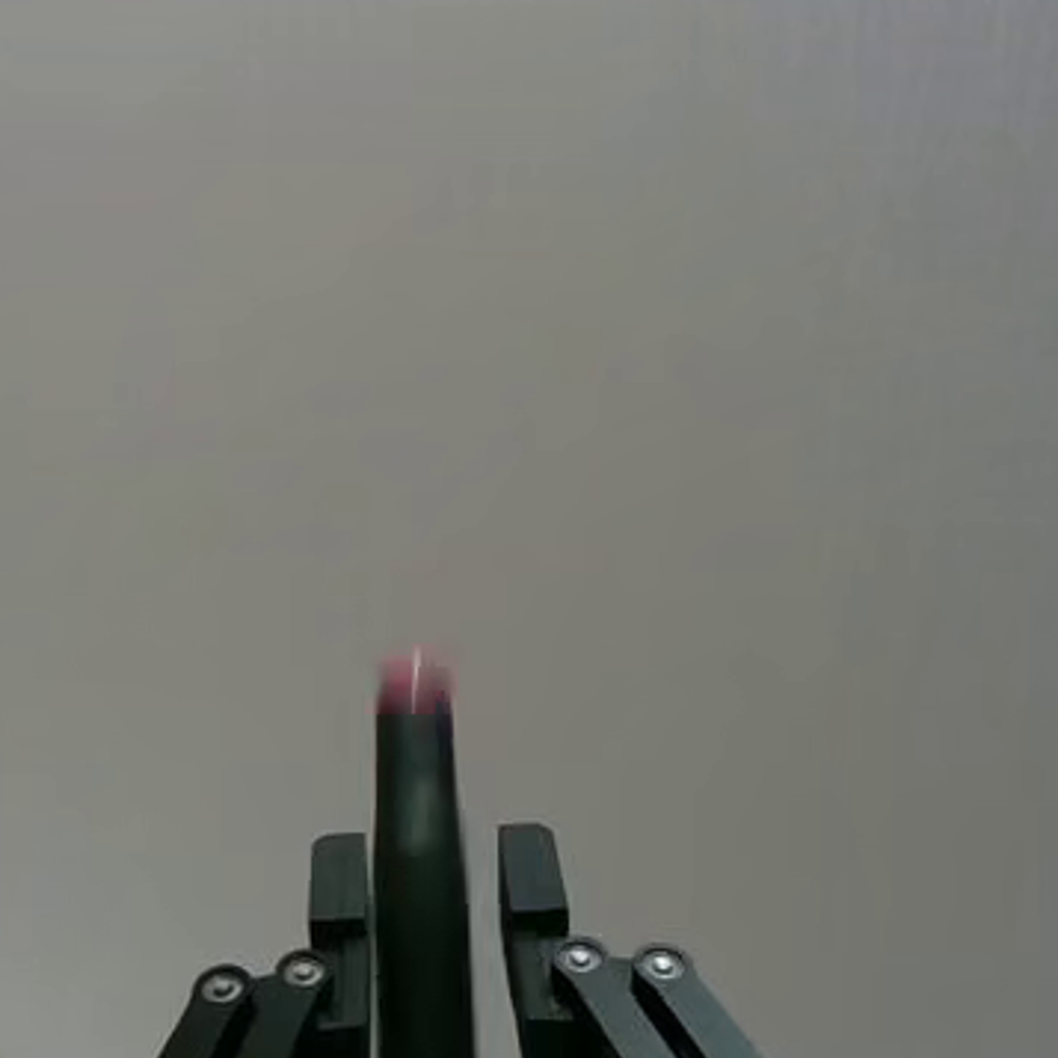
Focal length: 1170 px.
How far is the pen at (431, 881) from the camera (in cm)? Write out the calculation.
Actual size ~ 1.2 cm
Opposite edges: (375, 883), (466, 880)
Apparent size = sqrt((466 - 375)**2 + (883 - 880)**2) = 91 px
Distance from the camera = focal length * actual size / apparent size = 1170 * 1.2 / 91 = 15.4 cm
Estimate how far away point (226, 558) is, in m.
0.375
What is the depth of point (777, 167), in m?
0.292
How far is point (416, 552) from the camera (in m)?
0.342
